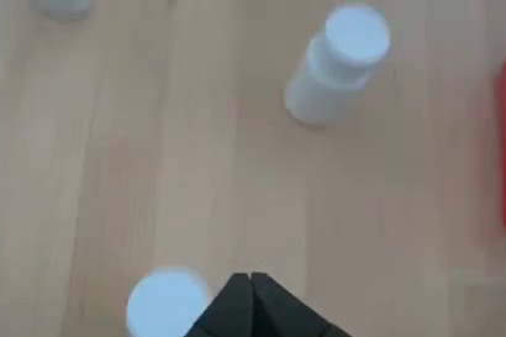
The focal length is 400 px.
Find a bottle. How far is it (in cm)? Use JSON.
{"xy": [348, 47], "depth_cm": 20.4}
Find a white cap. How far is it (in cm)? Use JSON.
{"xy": [170, 296], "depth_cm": 16.5}
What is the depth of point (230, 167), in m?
0.26
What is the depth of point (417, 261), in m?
0.26
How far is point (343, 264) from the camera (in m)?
0.25
